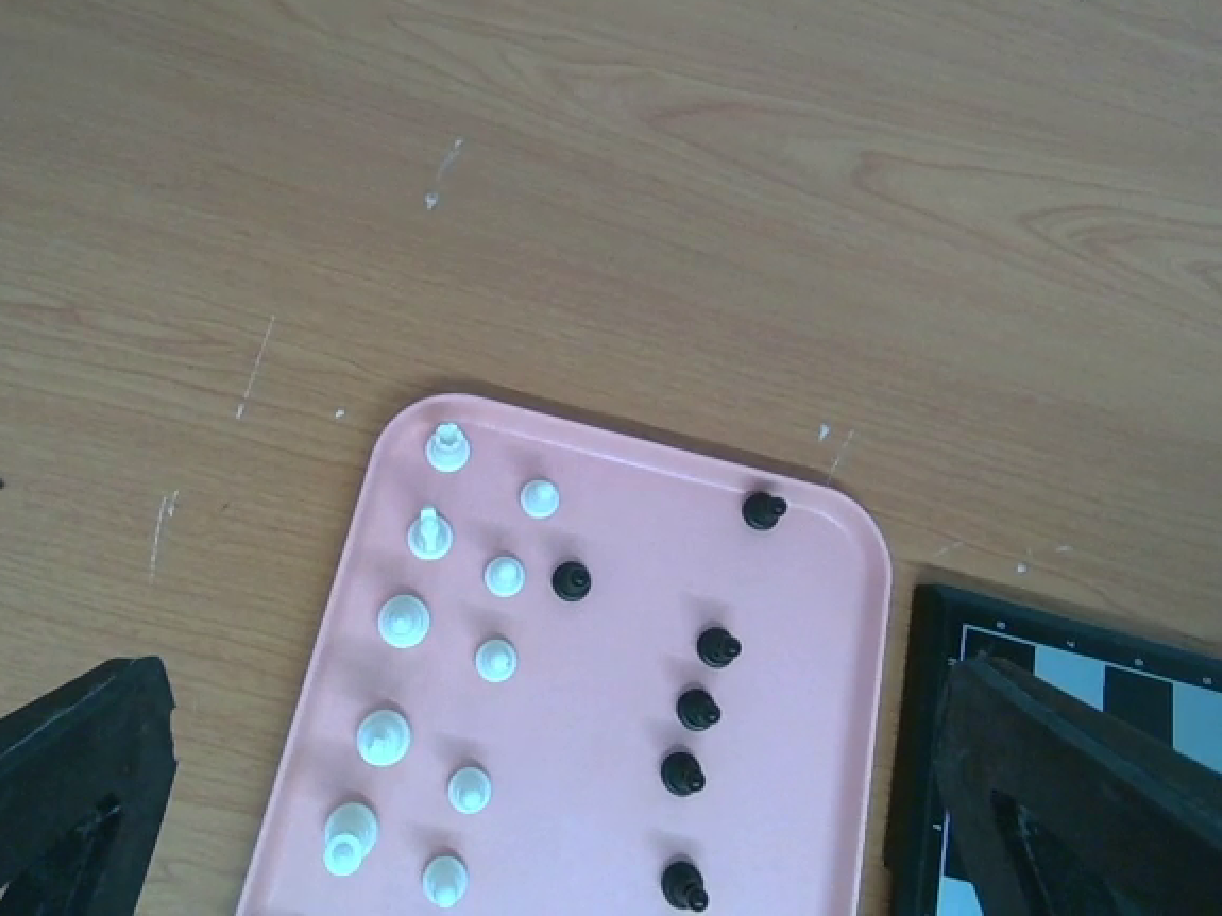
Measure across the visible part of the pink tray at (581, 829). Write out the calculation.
True size ≈ 22.3 cm
Edges: (314, 651), (877, 710)
Size in the image = sqrt((877 - 314)^2 + (710 - 651)^2) = 566 px
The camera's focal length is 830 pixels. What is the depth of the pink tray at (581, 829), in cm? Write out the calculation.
Distance = focal length * true size / size in the image = 830 * 22.3 / 566 = 32.7 cm
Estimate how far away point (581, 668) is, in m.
0.328
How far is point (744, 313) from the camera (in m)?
0.383
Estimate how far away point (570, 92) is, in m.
0.403
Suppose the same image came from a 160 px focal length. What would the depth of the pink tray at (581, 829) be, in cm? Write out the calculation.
Distance = focal length * true size / size in the image = 160 * 22.3 / 566 = 6.3 cm
